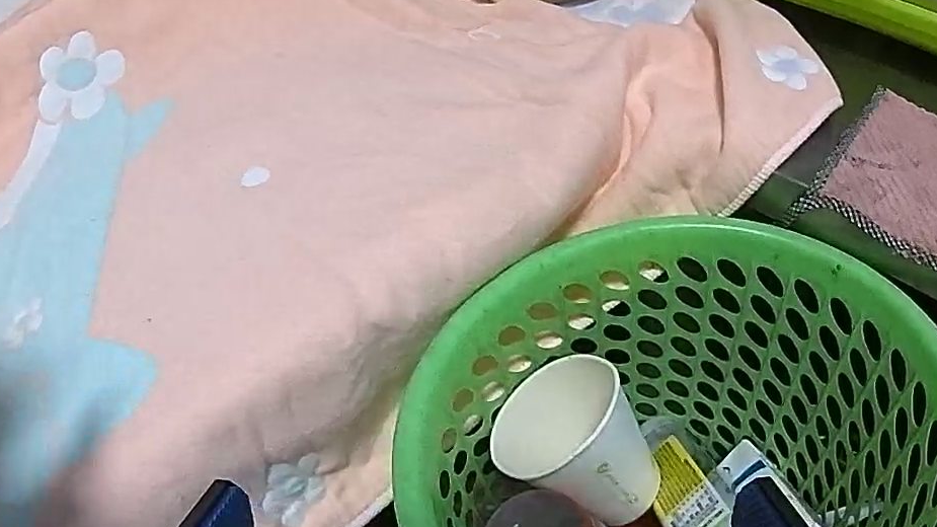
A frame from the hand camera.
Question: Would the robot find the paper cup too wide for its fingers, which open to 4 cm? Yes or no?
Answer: Yes.

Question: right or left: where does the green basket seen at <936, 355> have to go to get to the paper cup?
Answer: left

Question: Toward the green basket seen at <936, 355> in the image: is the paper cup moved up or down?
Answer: up

